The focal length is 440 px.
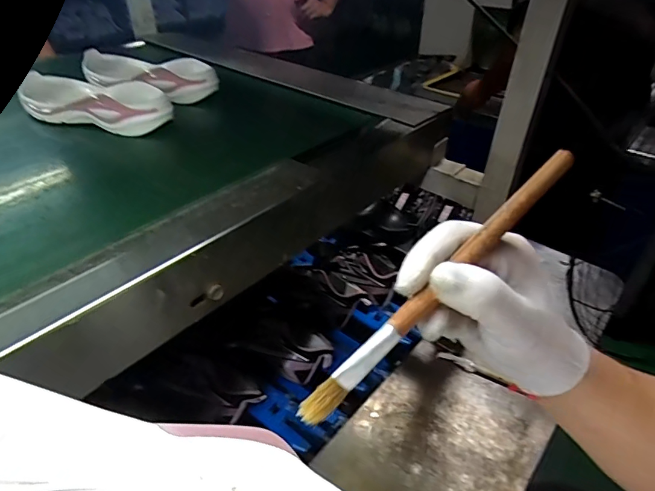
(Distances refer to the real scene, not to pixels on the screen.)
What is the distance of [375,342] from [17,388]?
19.1 centimetres

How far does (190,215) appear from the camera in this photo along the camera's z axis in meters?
0.415

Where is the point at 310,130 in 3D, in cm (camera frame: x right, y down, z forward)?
(-2.3, -16.2, 61.8)

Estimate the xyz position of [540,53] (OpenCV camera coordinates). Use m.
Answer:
(0.242, -0.219, 0.499)

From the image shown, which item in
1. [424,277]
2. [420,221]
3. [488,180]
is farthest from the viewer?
[420,221]

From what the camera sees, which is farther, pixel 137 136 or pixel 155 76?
pixel 155 76

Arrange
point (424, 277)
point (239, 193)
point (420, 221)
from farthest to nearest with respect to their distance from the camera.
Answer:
point (420, 221) → point (239, 193) → point (424, 277)

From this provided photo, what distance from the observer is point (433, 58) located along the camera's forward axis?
2.437 metres

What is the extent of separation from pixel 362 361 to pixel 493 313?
0.228ft

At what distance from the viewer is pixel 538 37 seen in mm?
482

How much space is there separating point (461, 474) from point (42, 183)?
2.034 ft

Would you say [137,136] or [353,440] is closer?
[137,136]

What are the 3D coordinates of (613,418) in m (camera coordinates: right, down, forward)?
(0.178, 0.108, 0.273)

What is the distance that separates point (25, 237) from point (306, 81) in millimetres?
476

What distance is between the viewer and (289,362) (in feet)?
2.464

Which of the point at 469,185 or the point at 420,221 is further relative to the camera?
the point at 420,221

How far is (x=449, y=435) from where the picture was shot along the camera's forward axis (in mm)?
641

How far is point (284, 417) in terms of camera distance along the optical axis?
2.298 feet

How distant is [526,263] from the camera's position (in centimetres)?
23.6

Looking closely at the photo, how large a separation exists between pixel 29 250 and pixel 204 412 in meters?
0.399

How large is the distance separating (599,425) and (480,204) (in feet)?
1.263

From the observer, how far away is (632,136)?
5.068 ft

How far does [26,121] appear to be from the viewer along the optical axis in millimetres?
591
